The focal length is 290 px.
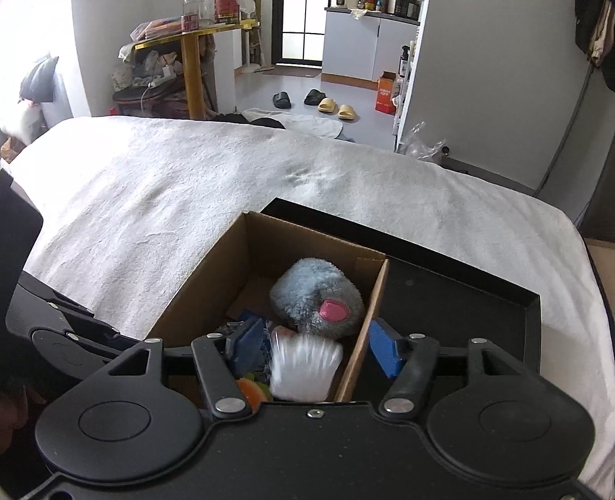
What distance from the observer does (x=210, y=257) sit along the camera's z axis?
0.24 meters

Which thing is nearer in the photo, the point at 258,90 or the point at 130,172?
the point at 130,172

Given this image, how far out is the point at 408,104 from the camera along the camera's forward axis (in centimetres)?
125.0

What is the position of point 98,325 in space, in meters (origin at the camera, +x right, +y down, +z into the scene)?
(-0.150, 0.050, 0.153)

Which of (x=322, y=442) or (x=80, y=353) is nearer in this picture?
(x=322, y=442)

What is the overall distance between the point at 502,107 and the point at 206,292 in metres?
1.52

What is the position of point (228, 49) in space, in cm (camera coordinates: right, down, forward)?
(-52.9, -125.3, 137.1)

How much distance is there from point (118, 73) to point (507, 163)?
2171 millimetres

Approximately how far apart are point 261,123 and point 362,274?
1068 mm

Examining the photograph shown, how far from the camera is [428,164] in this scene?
558mm

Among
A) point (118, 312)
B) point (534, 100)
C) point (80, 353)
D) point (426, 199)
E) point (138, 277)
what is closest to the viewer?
point (80, 353)

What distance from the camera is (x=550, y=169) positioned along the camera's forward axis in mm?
1152

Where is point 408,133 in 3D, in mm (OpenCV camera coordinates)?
(472, -609, 1315)

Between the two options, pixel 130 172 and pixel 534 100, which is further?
pixel 534 100

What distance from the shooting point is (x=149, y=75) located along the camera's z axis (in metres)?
1.08

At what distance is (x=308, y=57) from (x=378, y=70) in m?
0.94

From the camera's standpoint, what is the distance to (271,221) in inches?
10.76

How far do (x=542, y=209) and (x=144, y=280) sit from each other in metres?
0.77

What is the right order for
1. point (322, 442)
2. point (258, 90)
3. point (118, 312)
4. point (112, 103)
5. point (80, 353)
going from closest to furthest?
point (322, 442) < point (80, 353) < point (118, 312) < point (112, 103) < point (258, 90)

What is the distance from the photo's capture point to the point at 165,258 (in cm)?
35.7

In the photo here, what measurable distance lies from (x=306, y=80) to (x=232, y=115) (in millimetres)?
1174

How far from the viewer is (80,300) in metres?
0.29

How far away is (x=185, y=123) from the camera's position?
0.65 metres
